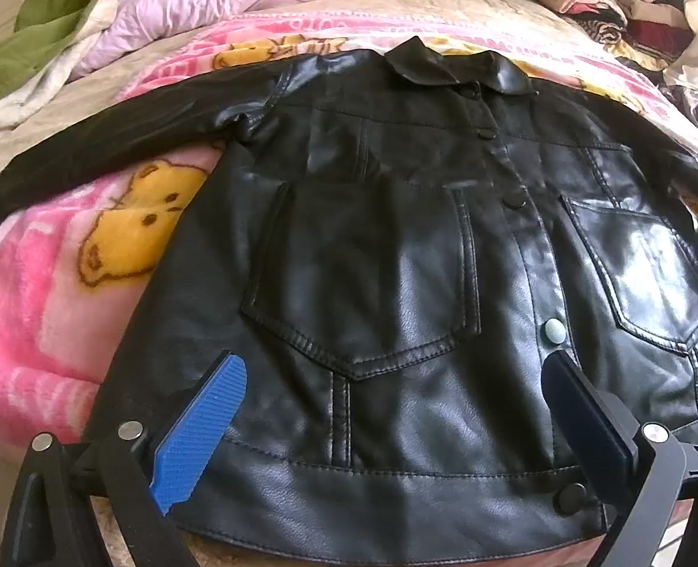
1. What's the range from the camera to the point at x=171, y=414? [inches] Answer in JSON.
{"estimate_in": 3.1}
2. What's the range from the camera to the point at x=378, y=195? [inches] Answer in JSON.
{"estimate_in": 9.6}
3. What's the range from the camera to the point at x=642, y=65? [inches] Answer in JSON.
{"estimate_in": 41.5}
